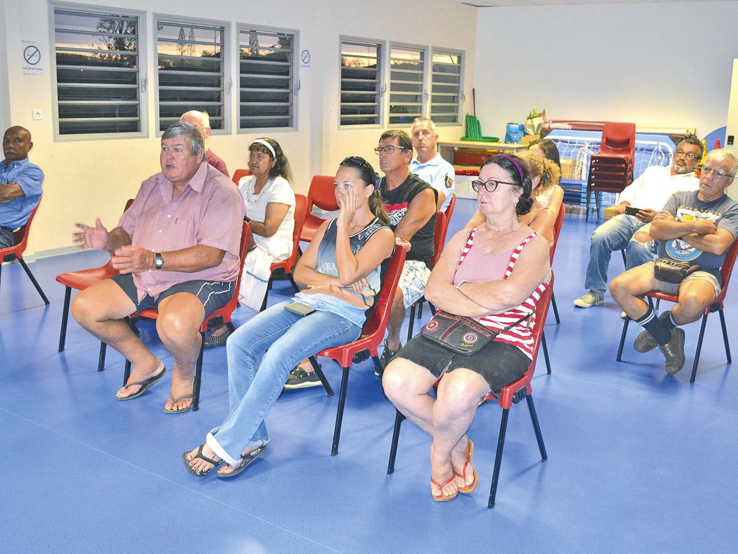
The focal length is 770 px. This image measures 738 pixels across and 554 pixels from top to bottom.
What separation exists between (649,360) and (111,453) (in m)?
3.13

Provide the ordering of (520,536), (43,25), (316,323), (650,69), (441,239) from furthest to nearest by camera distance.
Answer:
(650,69) → (43,25) → (441,239) → (316,323) → (520,536)

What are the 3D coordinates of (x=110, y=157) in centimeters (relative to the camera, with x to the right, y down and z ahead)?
(-255, -118, 761)

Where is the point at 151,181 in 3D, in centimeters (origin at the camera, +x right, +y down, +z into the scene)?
(-112, -49, 395)

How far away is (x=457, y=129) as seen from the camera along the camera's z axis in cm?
1329

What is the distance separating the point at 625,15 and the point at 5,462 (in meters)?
11.5

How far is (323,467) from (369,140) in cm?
855

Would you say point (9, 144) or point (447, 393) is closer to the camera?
point (447, 393)

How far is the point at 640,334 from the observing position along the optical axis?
192 inches

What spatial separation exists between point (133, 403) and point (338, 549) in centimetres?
163

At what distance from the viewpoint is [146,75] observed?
791 cm

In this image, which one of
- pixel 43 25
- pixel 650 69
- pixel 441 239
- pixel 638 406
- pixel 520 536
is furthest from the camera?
pixel 650 69

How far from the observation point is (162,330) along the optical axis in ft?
11.7

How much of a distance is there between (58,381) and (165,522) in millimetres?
1612

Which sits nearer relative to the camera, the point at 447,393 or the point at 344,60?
the point at 447,393

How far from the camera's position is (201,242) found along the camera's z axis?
373 cm

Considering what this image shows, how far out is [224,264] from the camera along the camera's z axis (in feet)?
12.7

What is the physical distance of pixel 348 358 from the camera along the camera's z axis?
3365 millimetres

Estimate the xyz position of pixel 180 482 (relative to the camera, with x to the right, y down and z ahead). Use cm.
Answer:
(-75, 82, 306)

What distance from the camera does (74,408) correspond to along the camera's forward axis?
3.74 metres

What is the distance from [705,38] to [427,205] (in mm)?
8980

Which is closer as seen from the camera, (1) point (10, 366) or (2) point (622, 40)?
(1) point (10, 366)

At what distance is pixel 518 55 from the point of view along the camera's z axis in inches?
512
